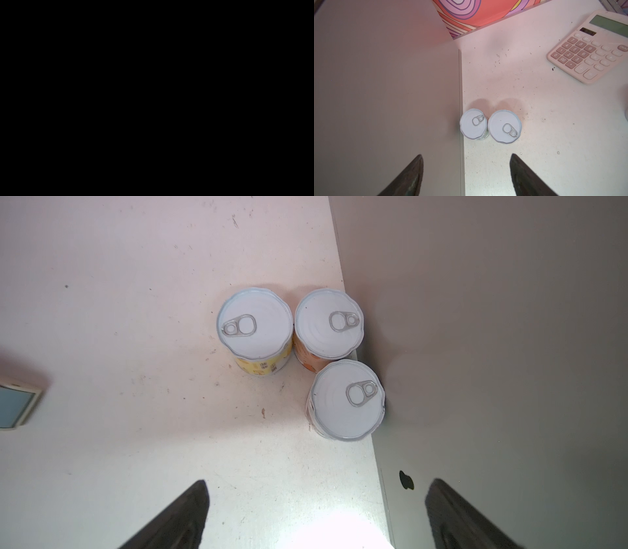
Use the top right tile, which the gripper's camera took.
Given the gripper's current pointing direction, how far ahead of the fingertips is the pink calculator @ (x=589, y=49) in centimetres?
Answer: The pink calculator @ (x=589, y=49): 23.0 centimeters.
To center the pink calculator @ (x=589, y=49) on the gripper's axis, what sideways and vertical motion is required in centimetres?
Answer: Just 31.3 centimeters right and 6.6 centimeters up.
